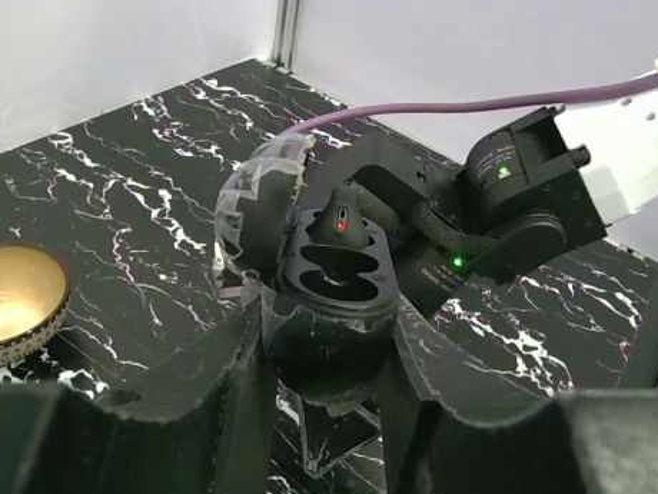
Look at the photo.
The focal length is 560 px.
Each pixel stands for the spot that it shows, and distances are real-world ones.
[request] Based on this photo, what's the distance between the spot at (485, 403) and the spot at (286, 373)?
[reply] 1.7 in
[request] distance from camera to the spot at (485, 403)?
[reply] 2.9 in
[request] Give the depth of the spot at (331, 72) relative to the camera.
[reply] 37.4 in
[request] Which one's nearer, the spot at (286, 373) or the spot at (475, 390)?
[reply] the spot at (475, 390)
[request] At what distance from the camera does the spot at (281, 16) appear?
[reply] 36.9 in
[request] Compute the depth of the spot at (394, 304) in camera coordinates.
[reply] 4.2 in
